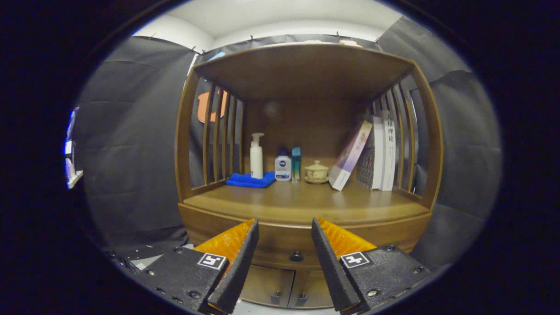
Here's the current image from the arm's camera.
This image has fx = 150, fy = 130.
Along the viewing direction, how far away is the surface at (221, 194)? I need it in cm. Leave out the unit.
34.9
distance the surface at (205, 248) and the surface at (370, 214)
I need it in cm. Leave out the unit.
26.4
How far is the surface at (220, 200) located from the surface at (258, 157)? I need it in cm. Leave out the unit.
24.8
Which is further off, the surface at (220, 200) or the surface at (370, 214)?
surface at (220, 200)
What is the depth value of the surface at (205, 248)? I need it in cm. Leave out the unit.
7.8
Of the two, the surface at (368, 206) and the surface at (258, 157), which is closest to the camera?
surface at (368, 206)
